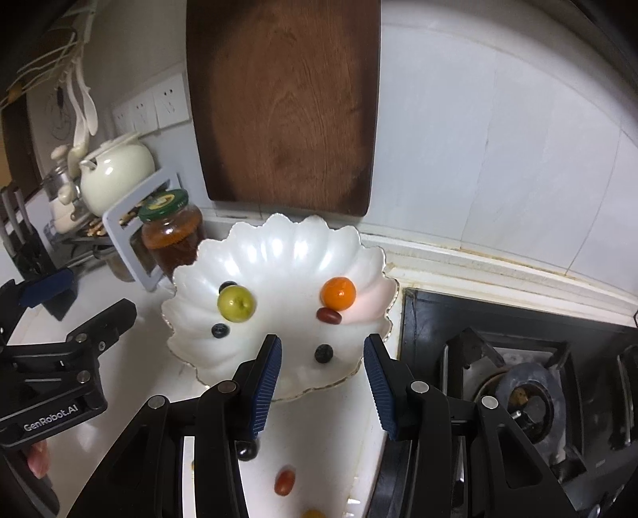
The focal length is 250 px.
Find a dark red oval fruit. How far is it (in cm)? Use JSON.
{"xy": [329, 316], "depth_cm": 29.8}
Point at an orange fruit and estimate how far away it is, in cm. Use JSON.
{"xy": [338, 294], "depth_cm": 29.8}
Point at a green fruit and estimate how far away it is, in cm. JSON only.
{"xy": [236, 305], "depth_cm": 28.2}
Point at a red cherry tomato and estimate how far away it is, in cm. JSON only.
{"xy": [284, 482], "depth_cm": 16.5}
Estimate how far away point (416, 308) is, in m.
0.32
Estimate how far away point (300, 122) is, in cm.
25.7
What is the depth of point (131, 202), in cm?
28.1
